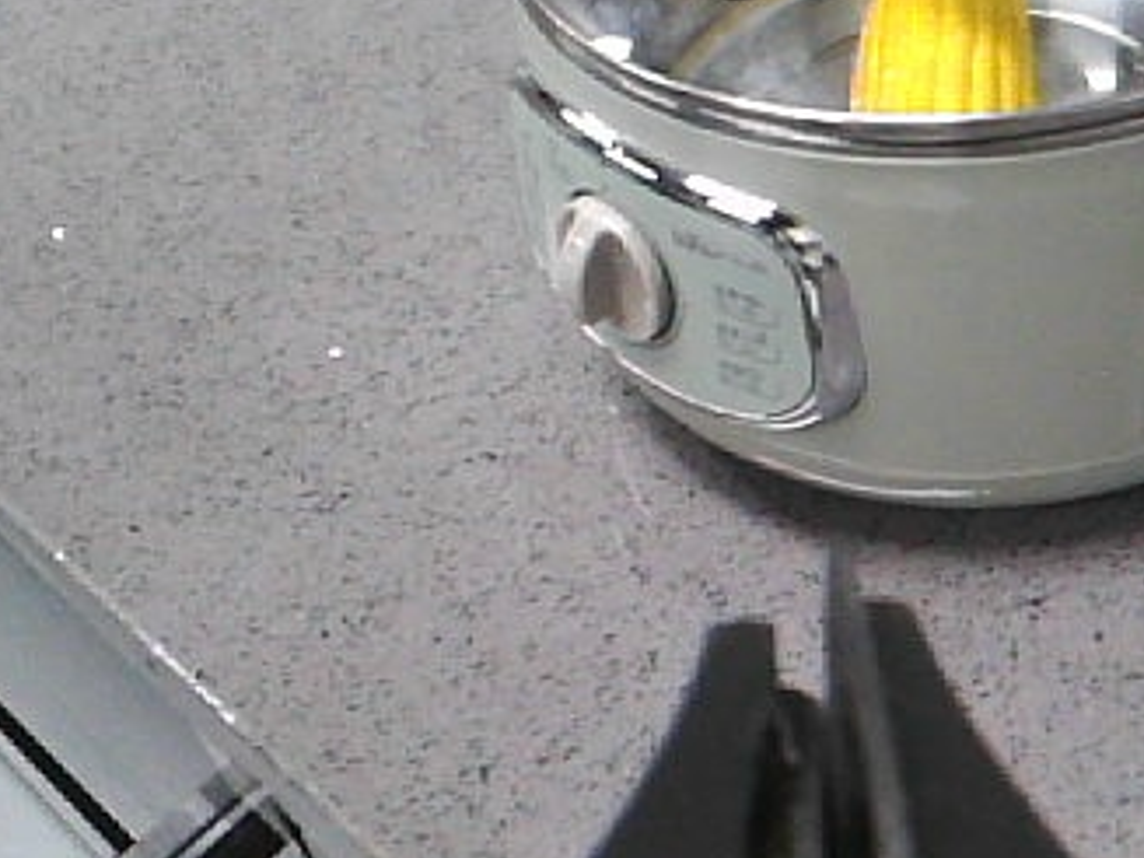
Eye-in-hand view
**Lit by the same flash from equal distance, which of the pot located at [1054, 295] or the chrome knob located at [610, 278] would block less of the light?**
the chrome knob

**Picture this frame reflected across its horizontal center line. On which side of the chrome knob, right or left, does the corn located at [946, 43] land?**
right

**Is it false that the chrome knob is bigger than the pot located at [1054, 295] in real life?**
yes

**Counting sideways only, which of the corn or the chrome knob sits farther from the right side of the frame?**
the chrome knob

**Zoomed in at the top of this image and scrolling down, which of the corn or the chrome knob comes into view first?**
the corn

